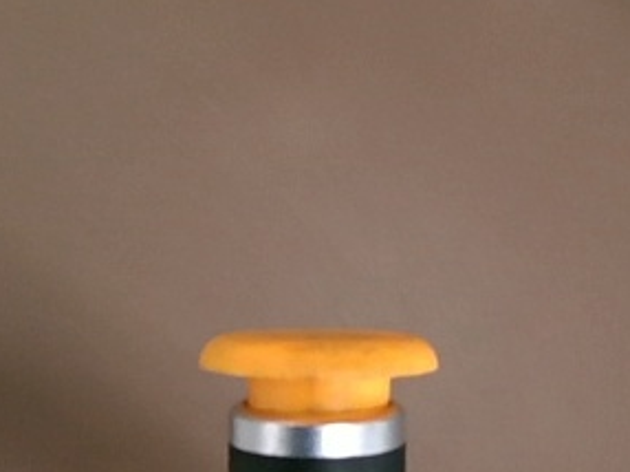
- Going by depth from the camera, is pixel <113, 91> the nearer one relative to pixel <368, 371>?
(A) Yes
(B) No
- (B)
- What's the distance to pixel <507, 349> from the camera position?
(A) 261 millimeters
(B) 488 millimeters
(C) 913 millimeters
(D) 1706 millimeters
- (B)
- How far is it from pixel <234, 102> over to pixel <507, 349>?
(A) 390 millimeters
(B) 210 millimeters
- (B)
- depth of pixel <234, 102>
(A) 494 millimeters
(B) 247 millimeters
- (A)
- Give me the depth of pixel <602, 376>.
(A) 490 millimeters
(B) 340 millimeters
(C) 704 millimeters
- (A)
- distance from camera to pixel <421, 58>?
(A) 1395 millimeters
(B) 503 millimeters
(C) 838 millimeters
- (B)
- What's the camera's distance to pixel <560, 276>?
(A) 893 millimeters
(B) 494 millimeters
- (B)
